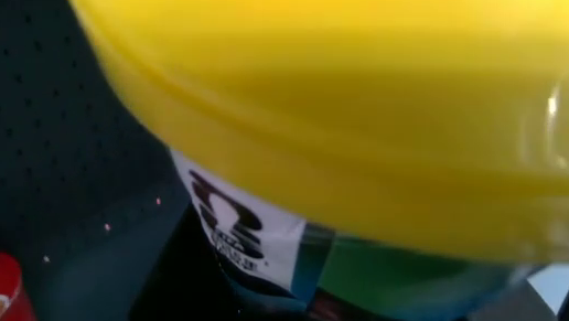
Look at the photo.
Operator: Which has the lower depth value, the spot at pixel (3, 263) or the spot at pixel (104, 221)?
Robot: spot at pixel (3, 263)
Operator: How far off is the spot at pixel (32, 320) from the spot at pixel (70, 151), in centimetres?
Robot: 17.2
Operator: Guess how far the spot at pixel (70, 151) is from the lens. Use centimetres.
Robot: 40.0
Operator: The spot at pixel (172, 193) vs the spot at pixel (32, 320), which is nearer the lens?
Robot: spot at pixel (32, 320)
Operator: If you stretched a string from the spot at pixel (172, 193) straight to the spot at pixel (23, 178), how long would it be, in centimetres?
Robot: 18.0
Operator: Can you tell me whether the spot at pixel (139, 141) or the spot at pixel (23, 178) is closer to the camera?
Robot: spot at pixel (23, 178)
